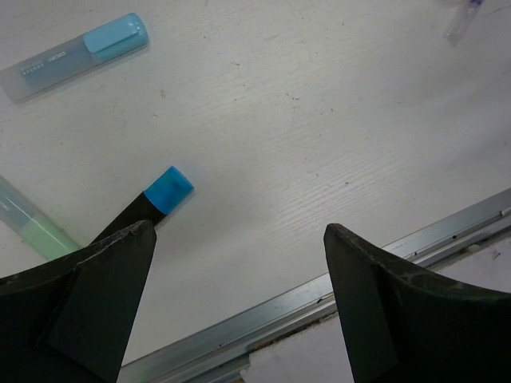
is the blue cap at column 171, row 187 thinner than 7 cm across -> Yes.
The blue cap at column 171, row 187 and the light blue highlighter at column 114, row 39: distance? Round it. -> 12 cm.
